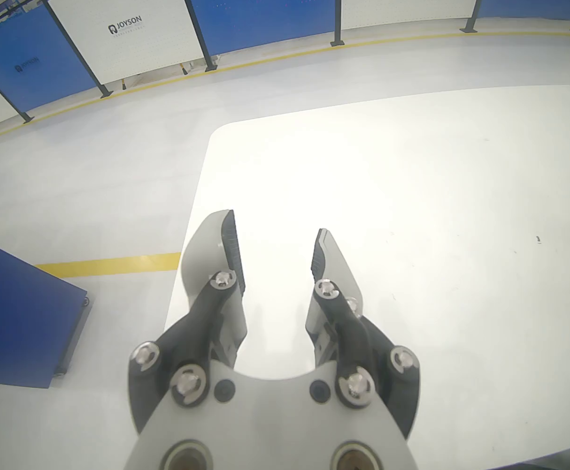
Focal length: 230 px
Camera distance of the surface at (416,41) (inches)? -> About 90.7 in
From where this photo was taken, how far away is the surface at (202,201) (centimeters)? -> About 38.5 cm
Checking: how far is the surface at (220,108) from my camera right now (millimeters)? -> About 2062 mm
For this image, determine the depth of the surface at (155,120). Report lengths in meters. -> About 2.130 m
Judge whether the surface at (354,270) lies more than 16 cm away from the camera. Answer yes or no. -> Yes
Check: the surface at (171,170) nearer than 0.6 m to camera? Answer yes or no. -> No
